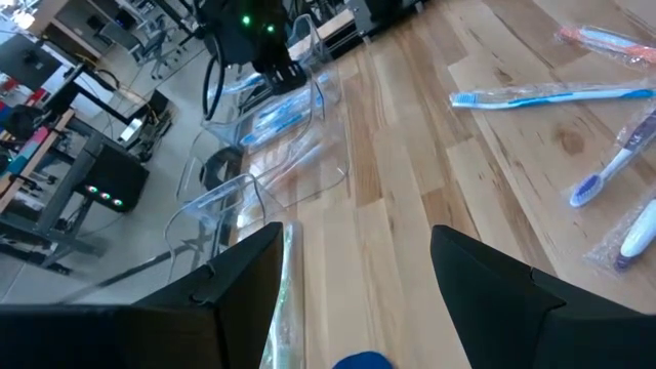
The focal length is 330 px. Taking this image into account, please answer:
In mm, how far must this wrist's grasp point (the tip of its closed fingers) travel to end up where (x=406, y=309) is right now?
245

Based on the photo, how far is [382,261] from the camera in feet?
1.20

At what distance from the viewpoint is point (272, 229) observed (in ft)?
0.33

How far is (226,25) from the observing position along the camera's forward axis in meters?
0.35

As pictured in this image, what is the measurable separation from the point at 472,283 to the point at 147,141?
14.504 feet

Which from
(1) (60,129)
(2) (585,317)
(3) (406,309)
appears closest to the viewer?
(2) (585,317)

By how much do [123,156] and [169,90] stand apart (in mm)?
1874

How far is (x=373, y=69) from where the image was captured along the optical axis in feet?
1.91

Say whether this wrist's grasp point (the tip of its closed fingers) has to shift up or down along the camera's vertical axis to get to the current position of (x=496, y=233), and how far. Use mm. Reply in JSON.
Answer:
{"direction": "down", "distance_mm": 24}

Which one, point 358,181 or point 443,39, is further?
point 443,39

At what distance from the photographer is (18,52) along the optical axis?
10.663ft

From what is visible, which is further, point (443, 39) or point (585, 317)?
point (443, 39)

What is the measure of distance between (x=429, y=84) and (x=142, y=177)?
3.68 meters

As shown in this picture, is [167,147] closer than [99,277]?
No

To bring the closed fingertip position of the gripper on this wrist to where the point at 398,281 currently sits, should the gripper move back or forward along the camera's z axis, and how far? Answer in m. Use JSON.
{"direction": "forward", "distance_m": 0.235}

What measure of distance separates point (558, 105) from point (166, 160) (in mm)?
3750

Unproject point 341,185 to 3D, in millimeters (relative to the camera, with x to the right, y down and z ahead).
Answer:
(16, -4, 470)

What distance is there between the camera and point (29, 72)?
3299mm

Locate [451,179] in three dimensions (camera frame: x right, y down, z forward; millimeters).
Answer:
(137, -9, 373)

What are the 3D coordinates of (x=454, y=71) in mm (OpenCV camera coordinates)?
(175, -164, 464)

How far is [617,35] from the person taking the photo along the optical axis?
0.35 m

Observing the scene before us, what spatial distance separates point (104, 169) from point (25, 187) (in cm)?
59.0

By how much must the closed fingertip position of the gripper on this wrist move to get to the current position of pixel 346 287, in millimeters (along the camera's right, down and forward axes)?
(9, 94, 266)

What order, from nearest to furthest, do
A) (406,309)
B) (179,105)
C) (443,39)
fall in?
(406,309)
(443,39)
(179,105)

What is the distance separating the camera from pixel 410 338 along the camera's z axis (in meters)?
0.31

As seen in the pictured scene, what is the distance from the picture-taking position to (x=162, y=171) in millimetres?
3419

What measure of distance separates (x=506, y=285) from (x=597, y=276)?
256mm
